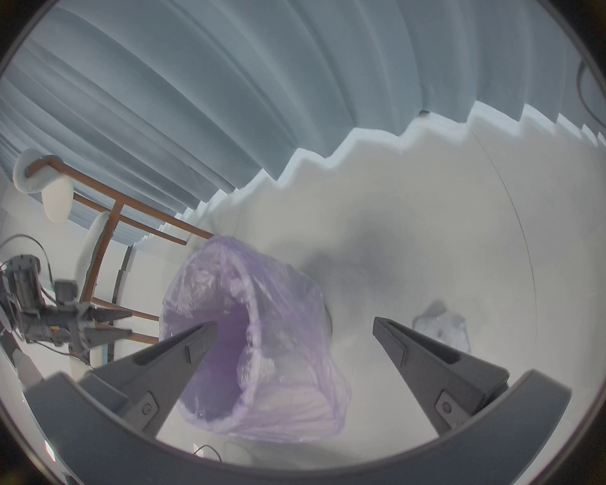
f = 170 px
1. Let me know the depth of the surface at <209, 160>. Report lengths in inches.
20.3 inches.
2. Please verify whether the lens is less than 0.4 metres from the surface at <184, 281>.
Yes.
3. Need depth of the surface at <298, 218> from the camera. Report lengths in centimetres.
46.2 centimetres.
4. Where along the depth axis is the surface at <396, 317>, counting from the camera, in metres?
0.265 metres.
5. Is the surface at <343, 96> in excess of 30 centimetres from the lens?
Yes.
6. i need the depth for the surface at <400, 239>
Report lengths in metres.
0.308 metres.
